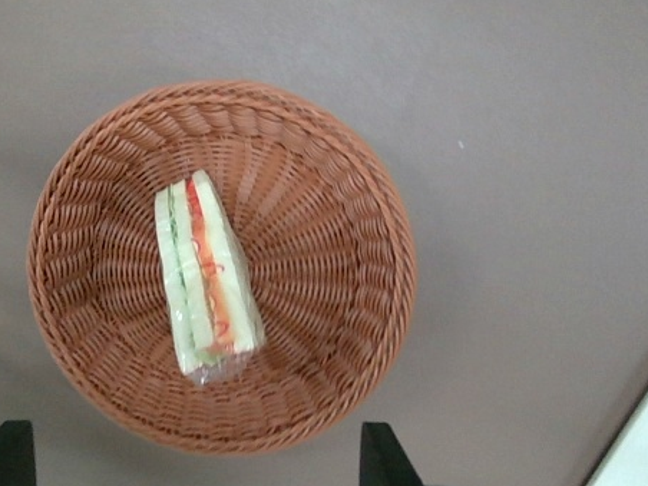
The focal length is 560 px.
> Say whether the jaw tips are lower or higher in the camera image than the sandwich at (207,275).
In the camera image, the jaw tips appear lower than the sandwich at (207,275).
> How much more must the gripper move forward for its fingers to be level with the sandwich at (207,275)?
Still 21.6 centimetres.
